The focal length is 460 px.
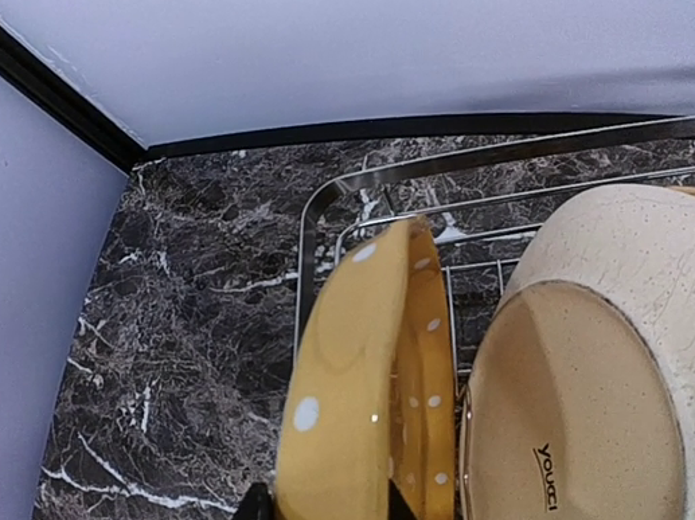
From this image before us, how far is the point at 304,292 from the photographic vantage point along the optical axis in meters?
0.33

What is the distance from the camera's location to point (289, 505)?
7.5 centimetres

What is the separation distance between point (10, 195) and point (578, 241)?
19.03 inches

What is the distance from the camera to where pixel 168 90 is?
402 millimetres

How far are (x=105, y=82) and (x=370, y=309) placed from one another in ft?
1.44

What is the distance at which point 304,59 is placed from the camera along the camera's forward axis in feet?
1.11

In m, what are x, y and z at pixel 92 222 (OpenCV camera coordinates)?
(-0.296, -0.044, 0.478)

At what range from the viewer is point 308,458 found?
0.256 feet

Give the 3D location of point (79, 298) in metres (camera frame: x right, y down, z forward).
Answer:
(-0.303, 0.045, 0.462)

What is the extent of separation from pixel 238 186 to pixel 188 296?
4.18 inches

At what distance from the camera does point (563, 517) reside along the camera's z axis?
124mm

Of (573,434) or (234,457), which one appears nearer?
(573,434)

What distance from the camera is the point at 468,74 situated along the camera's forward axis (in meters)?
0.32

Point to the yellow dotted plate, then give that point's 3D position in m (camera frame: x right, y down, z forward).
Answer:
(344, 388), at (0.000, 0.024, 0.082)

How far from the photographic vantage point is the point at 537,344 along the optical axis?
0.15 metres

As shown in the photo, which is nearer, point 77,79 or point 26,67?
point 26,67

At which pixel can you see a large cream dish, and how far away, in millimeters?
(593, 388), 120 millimeters

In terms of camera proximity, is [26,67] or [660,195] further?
[26,67]

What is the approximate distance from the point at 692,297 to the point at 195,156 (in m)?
0.43
